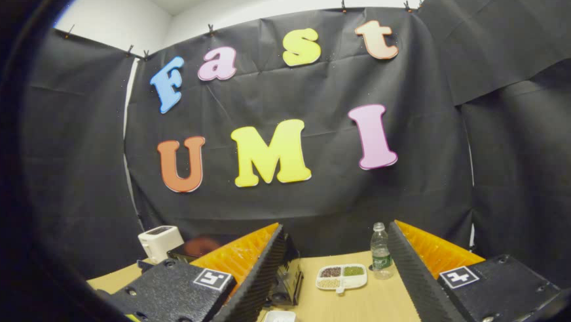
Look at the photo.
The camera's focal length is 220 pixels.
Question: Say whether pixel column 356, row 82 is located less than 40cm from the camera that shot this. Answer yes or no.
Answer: No

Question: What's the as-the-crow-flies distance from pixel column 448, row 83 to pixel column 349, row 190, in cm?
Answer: roughly 72.5cm

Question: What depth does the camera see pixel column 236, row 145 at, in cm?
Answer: The depth is 97.9cm.

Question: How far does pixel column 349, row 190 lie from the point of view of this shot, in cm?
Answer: About 84.4cm from the camera.

